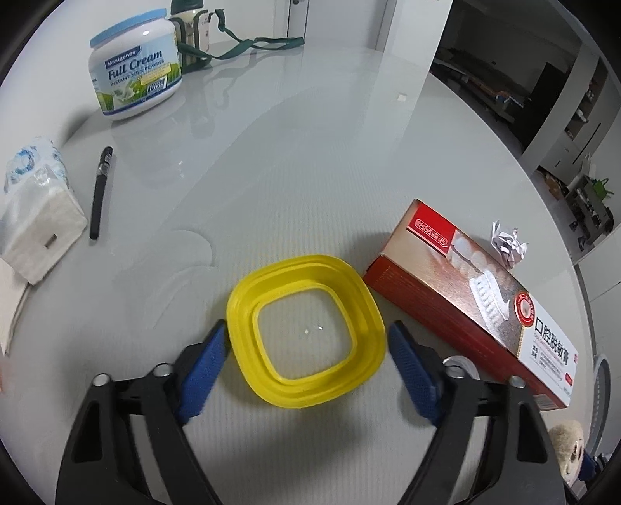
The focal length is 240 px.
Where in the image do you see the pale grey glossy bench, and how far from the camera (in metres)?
(311, 155), 0.195 metres

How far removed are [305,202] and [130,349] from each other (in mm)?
154

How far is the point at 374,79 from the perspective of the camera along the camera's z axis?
0.340 m

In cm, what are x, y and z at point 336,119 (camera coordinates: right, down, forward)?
(2.8, -15.7, 23.3)

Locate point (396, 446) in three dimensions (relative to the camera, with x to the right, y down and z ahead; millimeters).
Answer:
(48, 104, 97)

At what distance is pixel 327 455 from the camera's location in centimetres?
9.3

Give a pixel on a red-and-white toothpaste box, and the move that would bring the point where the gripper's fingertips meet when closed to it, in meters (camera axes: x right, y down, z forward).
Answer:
(477, 299), offset (0.089, -0.014, -0.027)

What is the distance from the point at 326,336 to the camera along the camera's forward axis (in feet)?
0.409

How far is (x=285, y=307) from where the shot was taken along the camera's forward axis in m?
0.131

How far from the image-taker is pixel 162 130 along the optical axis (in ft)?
0.678

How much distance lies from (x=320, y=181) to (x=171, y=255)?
0.122 m

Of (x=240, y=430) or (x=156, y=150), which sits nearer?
(x=240, y=430)

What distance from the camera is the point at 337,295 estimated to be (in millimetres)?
134

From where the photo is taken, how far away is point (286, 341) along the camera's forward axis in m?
0.122

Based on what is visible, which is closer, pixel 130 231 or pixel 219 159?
pixel 130 231

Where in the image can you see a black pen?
(100,190)

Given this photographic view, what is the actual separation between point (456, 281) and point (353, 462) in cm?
11.2

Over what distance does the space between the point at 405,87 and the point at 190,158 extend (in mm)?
413

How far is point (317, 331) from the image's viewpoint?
126 mm
